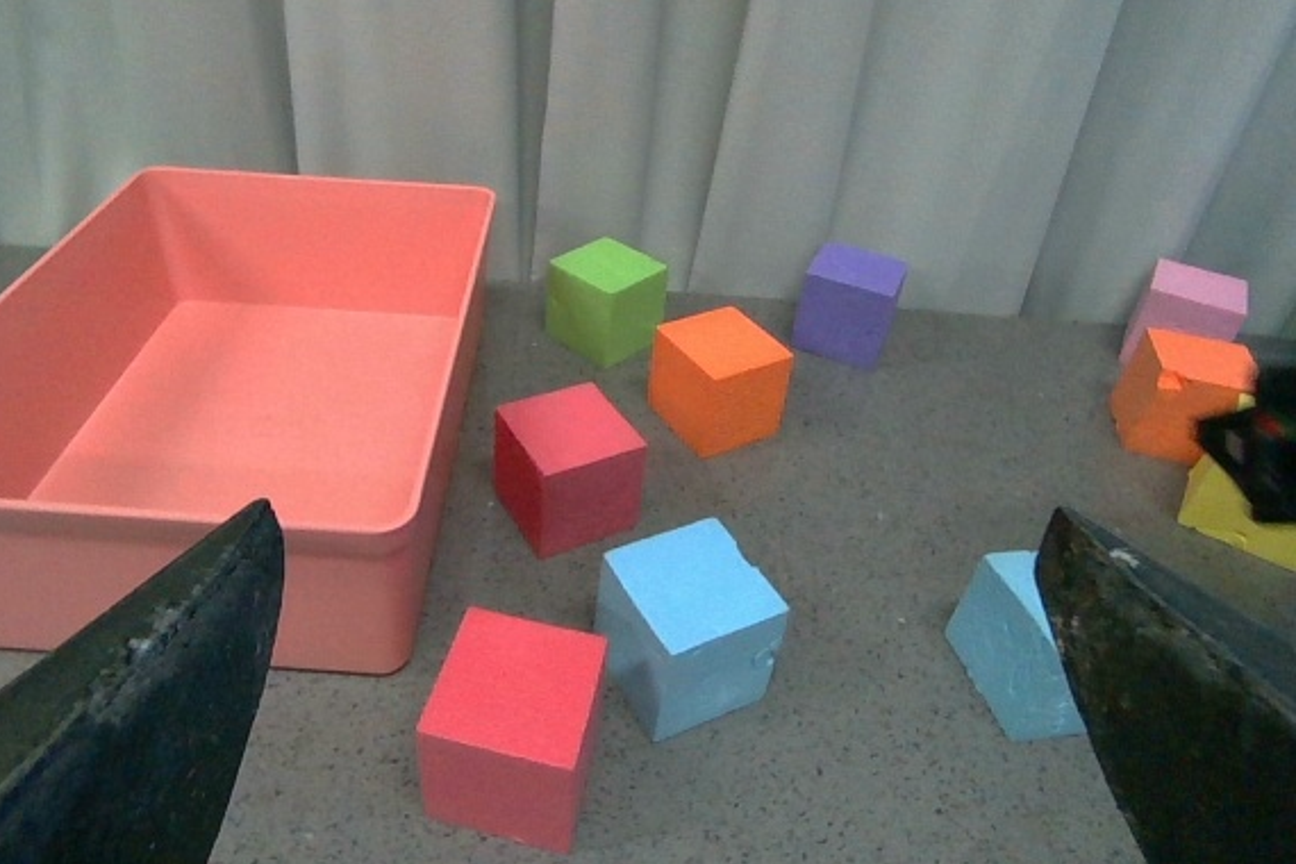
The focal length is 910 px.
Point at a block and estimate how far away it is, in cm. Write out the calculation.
Position in the image: (510, 715)
Endpoints: (484, 832), (532, 622)
Apparent size = √((532 − 484)² + (832 − 622)²) = 215 px
Physical size ≈ 8.0 cm
Depth = focal length × physical size ÷ apparent size = 910 × 8.0 ÷ 215 = 33.9 cm
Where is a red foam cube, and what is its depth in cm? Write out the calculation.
Position in the image: (571, 458)
Endpoints: (550, 393), (592, 540)
Apparent size = √((592 − 550)² + (540 − 393)²) = 153 px
Physical size ≈ 8.0 cm
Depth = focal length × physical size ÷ apparent size = 910 × 8.0 ÷ 153 = 47.6 cm
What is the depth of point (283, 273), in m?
0.644
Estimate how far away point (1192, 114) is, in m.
0.623
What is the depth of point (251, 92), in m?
0.657
